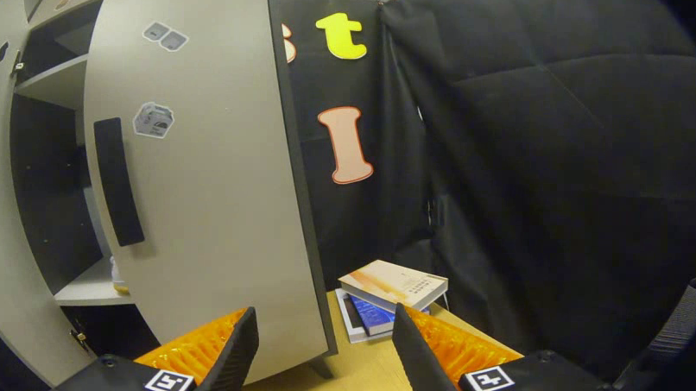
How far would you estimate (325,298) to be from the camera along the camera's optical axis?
40.6cm

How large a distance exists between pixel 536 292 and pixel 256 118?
0.972 m

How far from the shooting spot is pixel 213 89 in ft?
0.953

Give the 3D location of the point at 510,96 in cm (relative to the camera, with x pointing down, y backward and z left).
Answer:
(-32.5, -65.7, -48.2)

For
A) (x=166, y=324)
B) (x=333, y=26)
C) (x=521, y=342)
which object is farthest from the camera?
(x=333, y=26)

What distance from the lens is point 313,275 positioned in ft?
1.282

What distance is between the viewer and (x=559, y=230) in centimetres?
62.0

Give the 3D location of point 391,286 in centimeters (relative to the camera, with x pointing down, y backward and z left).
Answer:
(27.8, -70.7, -12.2)

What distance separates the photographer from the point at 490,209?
0.859 metres

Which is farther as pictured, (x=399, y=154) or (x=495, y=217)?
(x=399, y=154)

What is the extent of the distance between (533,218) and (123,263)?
3.156 ft

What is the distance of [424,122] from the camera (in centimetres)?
104.0

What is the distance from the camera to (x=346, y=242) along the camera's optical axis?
1.005 metres

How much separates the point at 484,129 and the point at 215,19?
80.0 centimetres

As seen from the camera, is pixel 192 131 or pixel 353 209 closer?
pixel 192 131

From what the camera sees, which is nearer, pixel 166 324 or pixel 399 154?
pixel 166 324

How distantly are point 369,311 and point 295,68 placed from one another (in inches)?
36.46

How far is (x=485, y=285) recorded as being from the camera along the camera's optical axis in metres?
0.929

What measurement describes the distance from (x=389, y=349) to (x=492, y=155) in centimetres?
70.5

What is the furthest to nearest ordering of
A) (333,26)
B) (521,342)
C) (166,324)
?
(333,26) > (521,342) > (166,324)

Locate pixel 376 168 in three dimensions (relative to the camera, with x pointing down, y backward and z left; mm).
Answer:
(-118, -1061, -110)

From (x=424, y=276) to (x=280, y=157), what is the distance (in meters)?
0.582

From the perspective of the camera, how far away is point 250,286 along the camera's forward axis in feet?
1.130
